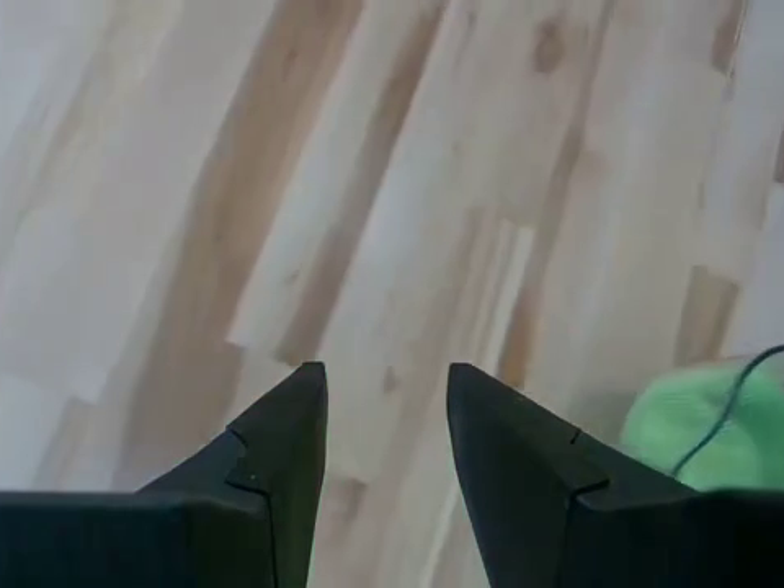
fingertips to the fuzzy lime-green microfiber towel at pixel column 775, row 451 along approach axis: 76mm
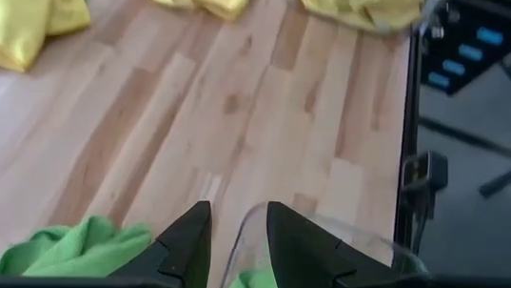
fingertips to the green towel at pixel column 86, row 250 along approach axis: 169mm
